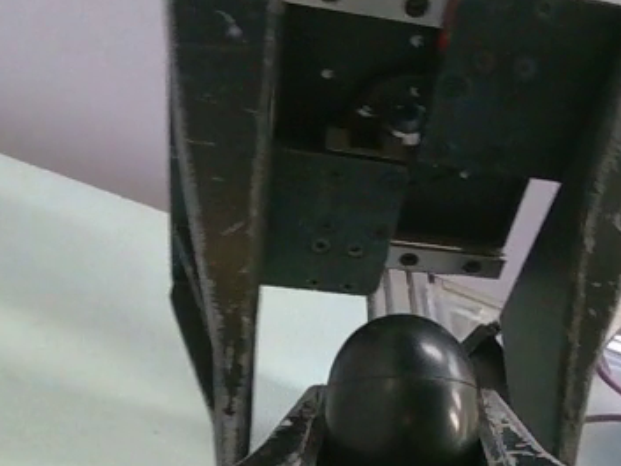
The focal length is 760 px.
In this image, the depth of the spot at pixel (384, 417) is roughly 0.12 meters.
Comparing the spot at pixel (593, 234) and the spot at pixel (168, 385), the more distant object is the spot at pixel (168, 385).
The spot at pixel (324, 424) sits 0.12 meters from the camera.
The distance between the lens and the spot at pixel (305, 29) is 0.19 meters.
The spot at pixel (306, 111) lies at roughly 0.20 meters from the camera.
The straight-line distance between the spot at pixel (64, 368) and the spot at pixel (593, 234) is 0.46 meters.
